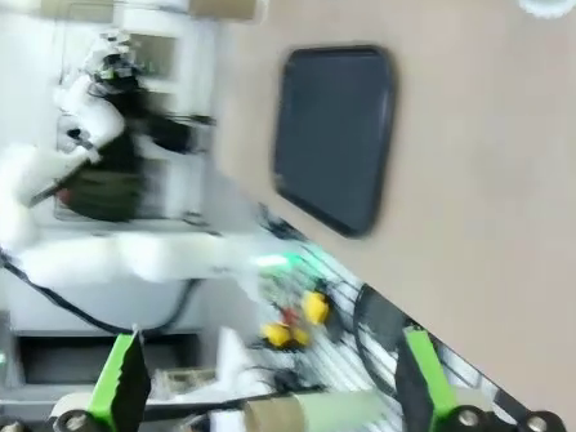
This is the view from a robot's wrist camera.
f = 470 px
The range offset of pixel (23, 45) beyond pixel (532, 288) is 10 ft.
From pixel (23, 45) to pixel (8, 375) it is 10 ft.
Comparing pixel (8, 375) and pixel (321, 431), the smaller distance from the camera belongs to pixel (321, 431).
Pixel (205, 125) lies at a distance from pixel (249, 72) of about 11 ft.
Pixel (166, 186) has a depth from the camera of 14 ft.
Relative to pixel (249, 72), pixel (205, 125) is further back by 11 ft.
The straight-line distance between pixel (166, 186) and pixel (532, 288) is 14 ft.
